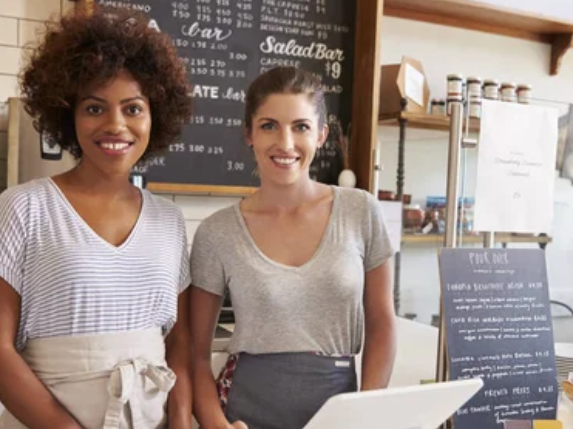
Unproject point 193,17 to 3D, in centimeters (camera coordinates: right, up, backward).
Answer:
(-35, 75, -297)

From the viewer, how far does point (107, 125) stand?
4.60ft

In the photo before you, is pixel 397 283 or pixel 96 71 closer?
pixel 96 71

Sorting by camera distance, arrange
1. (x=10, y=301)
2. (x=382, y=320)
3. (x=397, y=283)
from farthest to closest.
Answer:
(x=397, y=283) → (x=382, y=320) → (x=10, y=301)

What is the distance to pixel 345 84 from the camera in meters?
3.23

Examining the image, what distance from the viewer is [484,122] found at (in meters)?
1.58

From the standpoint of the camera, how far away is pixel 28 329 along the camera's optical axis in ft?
4.39

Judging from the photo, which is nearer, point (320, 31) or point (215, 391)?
point (215, 391)

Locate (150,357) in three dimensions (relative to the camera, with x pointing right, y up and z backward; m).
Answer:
(-0.25, -0.26, -1.40)

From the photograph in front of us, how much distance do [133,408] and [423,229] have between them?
8.04 ft

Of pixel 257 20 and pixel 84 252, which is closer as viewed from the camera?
pixel 84 252

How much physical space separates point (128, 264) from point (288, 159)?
37cm

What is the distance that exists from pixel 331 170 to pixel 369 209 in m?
1.62

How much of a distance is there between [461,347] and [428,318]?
233 centimetres

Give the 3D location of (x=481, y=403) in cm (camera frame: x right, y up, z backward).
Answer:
(38, -37, -146)

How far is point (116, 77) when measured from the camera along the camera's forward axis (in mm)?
1428

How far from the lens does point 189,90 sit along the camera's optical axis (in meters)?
1.60

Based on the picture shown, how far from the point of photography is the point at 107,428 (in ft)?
4.38

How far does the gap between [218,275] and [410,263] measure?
2.35 meters

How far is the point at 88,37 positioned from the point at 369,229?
0.66 m

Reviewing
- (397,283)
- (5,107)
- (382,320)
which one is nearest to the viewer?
(382,320)

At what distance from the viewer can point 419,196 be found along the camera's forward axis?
375cm

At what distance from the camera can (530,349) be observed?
4.96 feet
